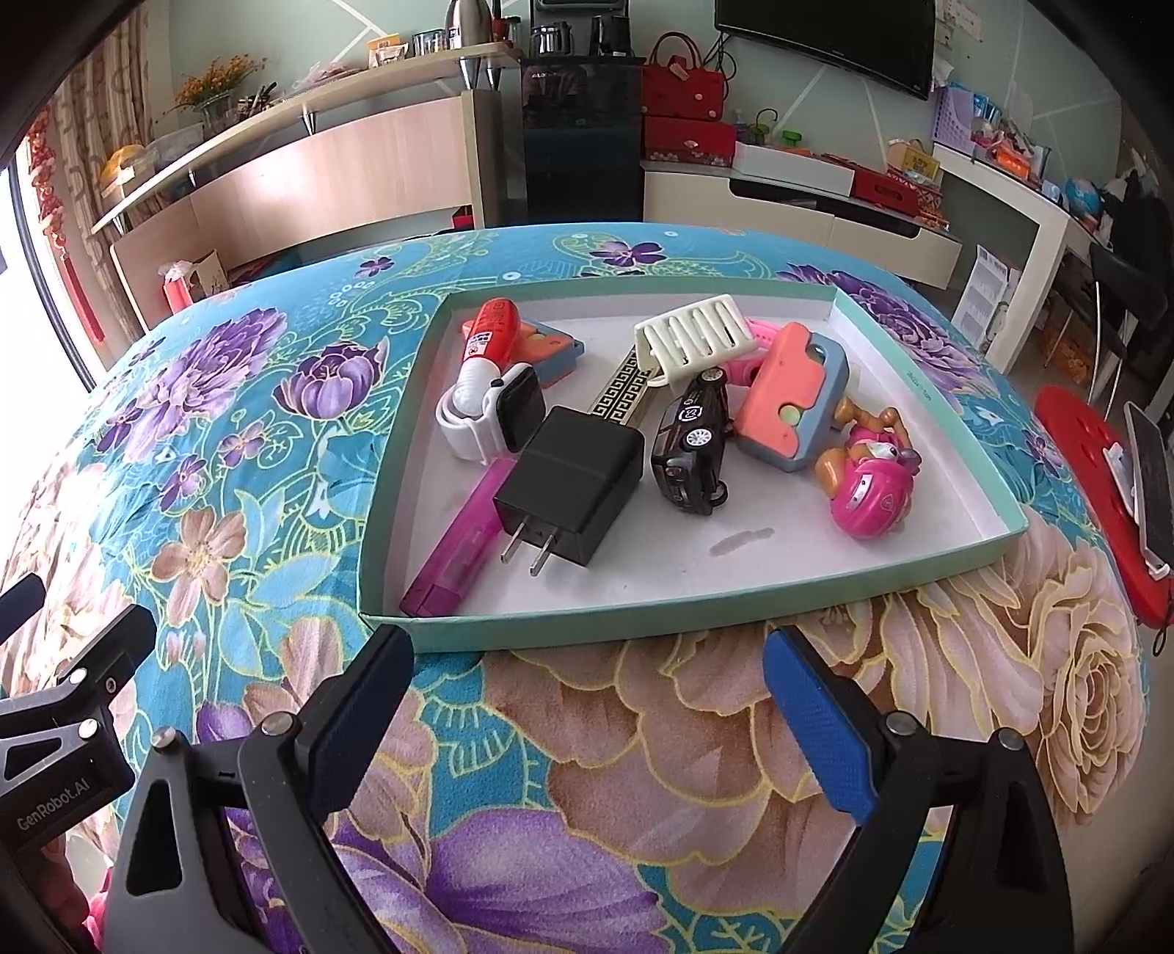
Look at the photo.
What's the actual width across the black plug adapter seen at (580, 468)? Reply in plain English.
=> The black plug adapter seen at (580, 468) is roughly 4.3 cm across.
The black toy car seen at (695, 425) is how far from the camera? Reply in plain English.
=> The black toy car seen at (695, 425) appears at a camera distance of 17.3 cm.
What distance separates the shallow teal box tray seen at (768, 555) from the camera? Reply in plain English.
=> The distance between the lens and the shallow teal box tray seen at (768, 555) is 17.1 cm.
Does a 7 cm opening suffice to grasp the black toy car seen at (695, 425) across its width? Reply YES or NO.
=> YES
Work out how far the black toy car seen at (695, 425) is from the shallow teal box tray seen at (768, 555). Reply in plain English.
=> The Euclidean distance from the black toy car seen at (695, 425) to the shallow teal box tray seen at (768, 555) measures 6.0 cm.
